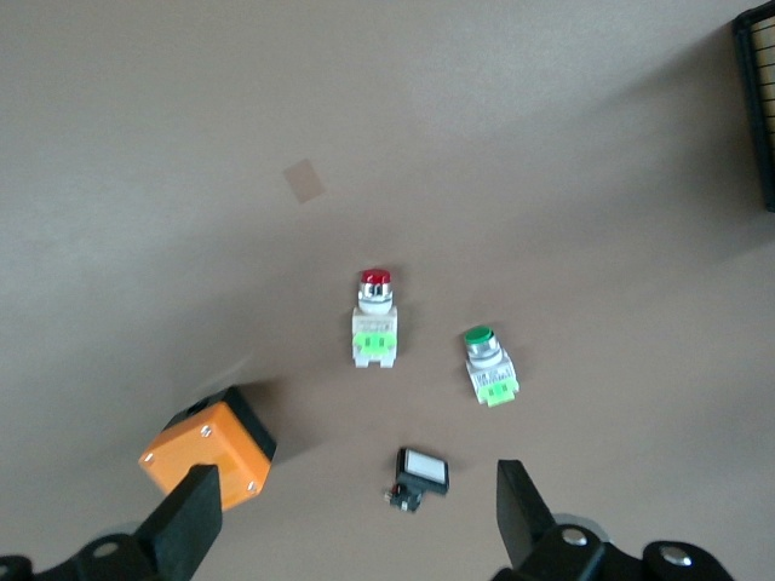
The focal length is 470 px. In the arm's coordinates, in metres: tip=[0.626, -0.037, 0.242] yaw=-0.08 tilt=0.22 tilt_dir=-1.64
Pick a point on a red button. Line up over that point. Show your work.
Red button: pixel (375, 320)
Spot straight below the gripper: (376, 288)
Offset right in the picture ≈ -0.002 m
Offset up in the picture ≈ -0.026 m
Picture right, in the arm's axes = (cos(yaw), sin(yaw)) = (cos(-0.08), sin(-0.08)) = (0.997, -0.080)
Picture up, in the arm's axes = (-sin(yaw), cos(yaw)) = (0.080, 0.997)
Move = offset right · picture right + offset up · picture up = -0.002 · (0.997, -0.080) + (-0.026) · (0.080, 0.997) = (-0.004, -0.026) m
New position = tip + move = (0.626, -0.037) + (-0.004, -0.026) = (0.622, -0.063) m
Length of the move = √((-0.004)² + (-0.026)²) = 0.026 m
Already lined up (within 0.02 m)? 0.026 ≥ 0.02, so no
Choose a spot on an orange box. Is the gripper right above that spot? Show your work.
Orange box: pixel (210, 449)
Spot straight below the gripper: (376, 288)
Offset right in the picture ≈ -0.137 m
Offset up in the picture ≈ -0.119 m
Picture right, in the arm's axes = (cos(yaw), sin(yaw)) = (cos(-0.08), sin(-0.08)) = (0.997, -0.080)
Picture up, in the arm's axes = (-sin(yaw), cos(yaw)) = (0.080, 0.997)
Move = offset right · picture right + offset up · picture up = -0.137 · (0.997, -0.080) + (-0.119) · (0.080, 0.997) = (-0.146, -0.108) m
New position = tip + move = (0.626, -0.037) + (-0.146, -0.108) = (0.480, -0.145) m
Length of the move = √((-0.146)² + (-0.108)²) = 0.182 m
Lined up (within 0.02 m)? 0.182 ≥ 0.02, so no
